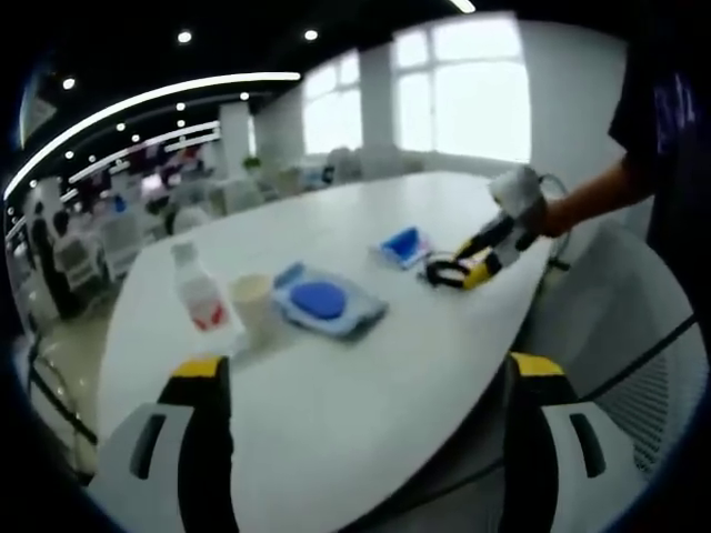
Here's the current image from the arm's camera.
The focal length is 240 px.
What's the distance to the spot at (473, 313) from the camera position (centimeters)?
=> 34.5 cm
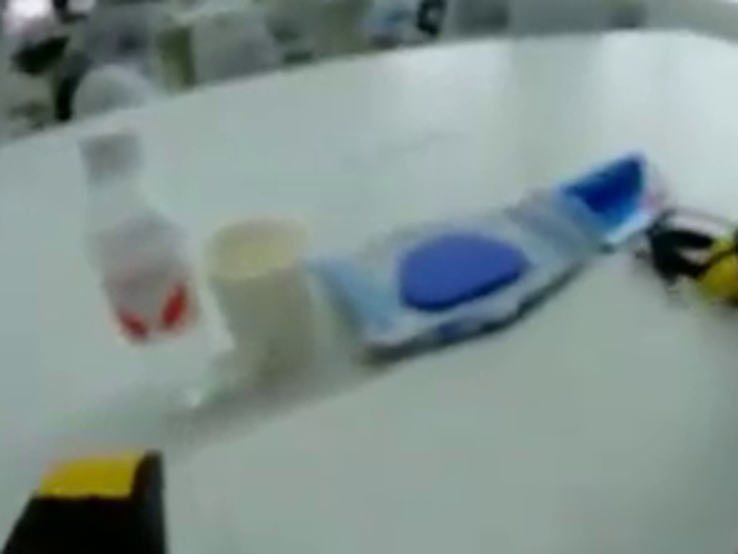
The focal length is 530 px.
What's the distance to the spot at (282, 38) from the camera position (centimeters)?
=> 289.3 cm
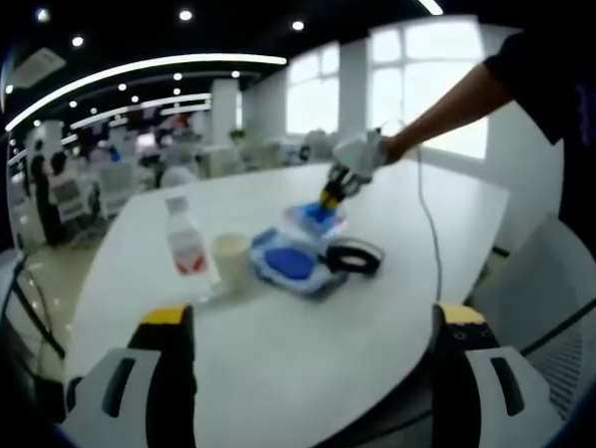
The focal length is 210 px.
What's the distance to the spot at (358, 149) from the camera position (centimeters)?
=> 30.4 cm
